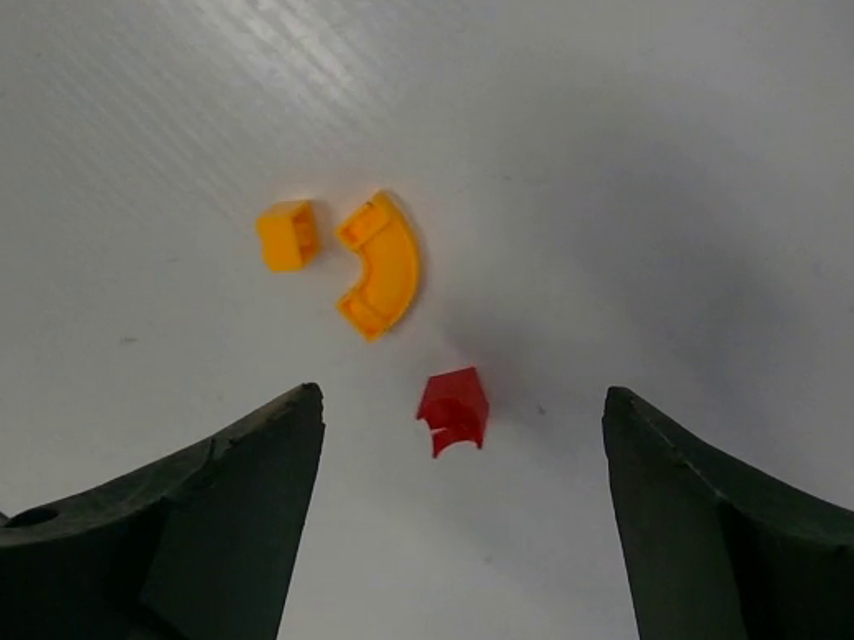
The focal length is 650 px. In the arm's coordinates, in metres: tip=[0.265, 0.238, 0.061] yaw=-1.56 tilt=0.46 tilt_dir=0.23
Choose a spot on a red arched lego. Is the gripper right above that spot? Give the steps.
Red arched lego: at (454, 406)
Going straight down, the gripper lands at: (484, 312)
Error right in the image ~ -0.008 m
Error up in the image ~ -0.024 m
Image right, in the arm's axes = (cos(yaw), sin(yaw)) = (cos(-1.56), sin(-1.56)) = (0.011, -1.000)
Image up, in the arm's axes = (-sin(yaw), cos(yaw)) = (1.000, 0.011)
Move = error right * image right + error up * image up = -0.008 * (0.011, -1.000) + (-0.024) * (1.000, 0.011) = (-0.024, 0.008) m
Target = tip + move = (0.265, 0.238) + (-0.024, 0.008) = (0.241, 0.246) m
Distance to move = sqrt((-0.024)**2 + 0.008**2) = 0.025 m
Lined up (within 0.02 m)? 0.025 >= 0.02, so no
